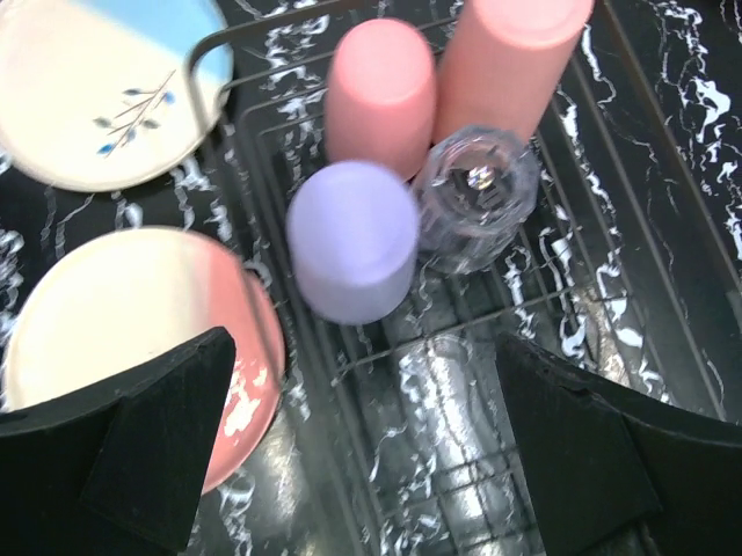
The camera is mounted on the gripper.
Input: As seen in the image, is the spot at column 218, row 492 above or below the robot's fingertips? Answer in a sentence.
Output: The spot at column 218, row 492 appears below the robot's fingertips in the image.
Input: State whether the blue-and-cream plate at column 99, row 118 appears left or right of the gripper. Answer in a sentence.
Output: The blue-and-cream plate is positioned to the gripper's left.
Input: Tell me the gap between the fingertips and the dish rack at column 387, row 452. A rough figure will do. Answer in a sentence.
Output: The gap between the jaw tips and the dish rack is about 9 inches.
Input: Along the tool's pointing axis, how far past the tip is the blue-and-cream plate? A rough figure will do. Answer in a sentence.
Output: The gripper's remaining advance to be level with the blue-and-cream plate is 10 inches.
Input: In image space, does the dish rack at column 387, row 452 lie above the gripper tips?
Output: No.
